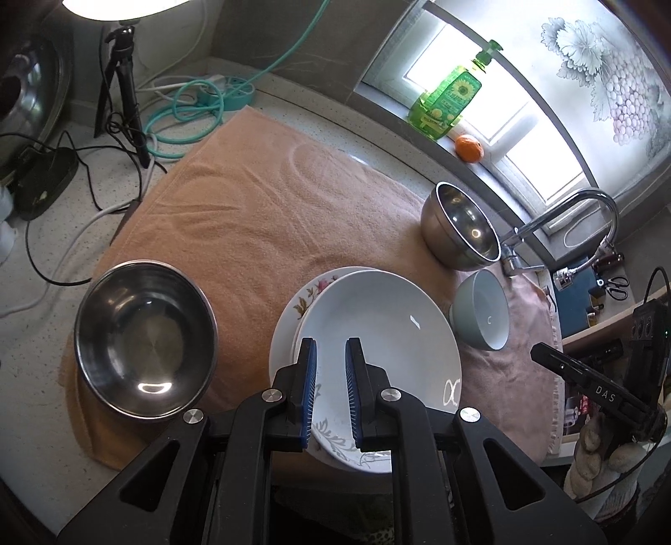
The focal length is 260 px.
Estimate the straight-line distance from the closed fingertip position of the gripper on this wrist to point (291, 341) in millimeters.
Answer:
85

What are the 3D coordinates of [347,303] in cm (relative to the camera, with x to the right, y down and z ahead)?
(1.5, 2.2, 22.6)

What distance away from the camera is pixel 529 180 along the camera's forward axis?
613 millimetres

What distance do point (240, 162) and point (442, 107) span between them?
0.412 meters

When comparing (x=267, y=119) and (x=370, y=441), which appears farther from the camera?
(x=267, y=119)

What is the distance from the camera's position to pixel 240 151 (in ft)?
0.977

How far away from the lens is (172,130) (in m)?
0.311

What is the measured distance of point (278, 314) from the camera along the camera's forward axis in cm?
23.5

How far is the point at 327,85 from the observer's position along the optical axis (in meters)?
0.430

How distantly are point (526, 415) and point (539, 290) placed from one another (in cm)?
34.7

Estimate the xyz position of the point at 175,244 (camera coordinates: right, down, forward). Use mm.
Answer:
(-153, -34, 219)

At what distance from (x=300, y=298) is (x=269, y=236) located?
0.084 meters

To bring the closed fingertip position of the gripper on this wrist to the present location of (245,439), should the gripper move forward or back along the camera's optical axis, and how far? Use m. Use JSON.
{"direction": "back", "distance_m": 0.074}

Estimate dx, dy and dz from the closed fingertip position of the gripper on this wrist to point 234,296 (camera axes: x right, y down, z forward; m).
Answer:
(-0.088, -0.018, 0.096)

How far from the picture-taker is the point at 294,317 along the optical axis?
8.51 inches

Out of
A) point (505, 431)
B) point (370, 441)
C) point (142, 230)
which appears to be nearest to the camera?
point (370, 441)

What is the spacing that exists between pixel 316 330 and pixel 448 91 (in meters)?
0.502

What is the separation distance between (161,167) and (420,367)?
0.410 m

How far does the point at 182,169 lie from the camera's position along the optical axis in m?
0.244

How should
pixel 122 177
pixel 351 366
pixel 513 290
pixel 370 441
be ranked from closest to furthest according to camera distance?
pixel 370 441, pixel 351 366, pixel 122 177, pixel 513 290

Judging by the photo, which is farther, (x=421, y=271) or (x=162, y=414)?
(x=421, y=271)

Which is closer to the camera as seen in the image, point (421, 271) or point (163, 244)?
point (163, 244)

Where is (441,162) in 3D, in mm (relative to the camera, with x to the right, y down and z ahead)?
(257, -269, 515)

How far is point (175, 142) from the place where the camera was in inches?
11.81

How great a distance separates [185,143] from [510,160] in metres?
0.837

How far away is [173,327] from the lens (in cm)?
17.7

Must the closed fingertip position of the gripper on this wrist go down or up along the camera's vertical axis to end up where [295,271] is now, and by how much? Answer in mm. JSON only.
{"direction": "up", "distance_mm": 42}
